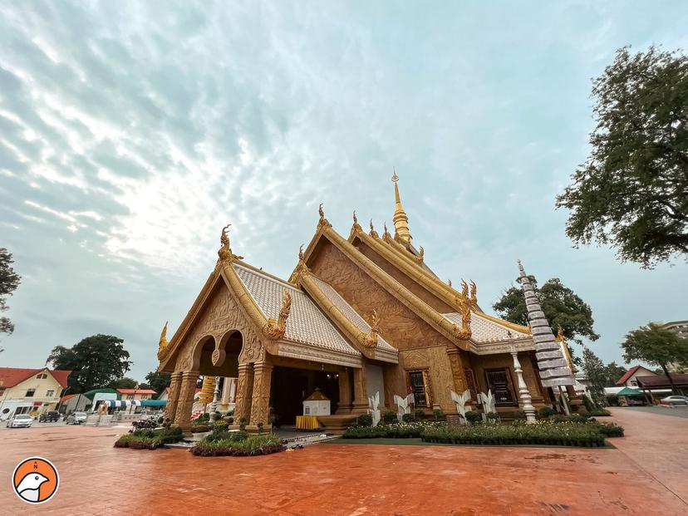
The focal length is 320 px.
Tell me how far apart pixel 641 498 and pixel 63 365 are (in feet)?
295

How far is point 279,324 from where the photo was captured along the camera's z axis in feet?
33.5

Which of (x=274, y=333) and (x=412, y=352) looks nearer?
(x=274, y=333)

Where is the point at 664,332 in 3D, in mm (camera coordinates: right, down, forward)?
(42731, 9976, 43125)

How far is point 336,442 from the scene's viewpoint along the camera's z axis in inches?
416

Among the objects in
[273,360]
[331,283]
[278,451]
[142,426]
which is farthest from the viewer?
[331,283]

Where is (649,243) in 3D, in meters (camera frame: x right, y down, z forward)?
(13.33, -0.62, 14.11)

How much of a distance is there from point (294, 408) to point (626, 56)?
70.2 feet

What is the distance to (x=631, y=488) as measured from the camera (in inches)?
179

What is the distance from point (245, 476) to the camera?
610 cm

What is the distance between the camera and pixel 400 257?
19.8 m

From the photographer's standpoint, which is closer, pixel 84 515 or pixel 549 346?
pixel 84 515

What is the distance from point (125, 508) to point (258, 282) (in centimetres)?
1023

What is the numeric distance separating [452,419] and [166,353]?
11.8m

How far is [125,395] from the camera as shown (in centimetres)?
5428

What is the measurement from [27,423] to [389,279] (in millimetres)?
36402

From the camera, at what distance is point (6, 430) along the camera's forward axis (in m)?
25.0

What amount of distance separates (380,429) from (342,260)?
9966mm

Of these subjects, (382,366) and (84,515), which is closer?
(84,515)

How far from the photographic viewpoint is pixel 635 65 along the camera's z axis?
12.4 m

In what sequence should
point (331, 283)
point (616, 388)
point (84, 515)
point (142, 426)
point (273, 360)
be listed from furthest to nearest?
point (616, 388) → point (331, 283) → point (142, 426) → point (273, 360) → point (84, 515)

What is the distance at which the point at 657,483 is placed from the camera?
4.75 meters

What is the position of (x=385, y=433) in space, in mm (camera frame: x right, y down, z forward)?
(1390, 5923, 10922)
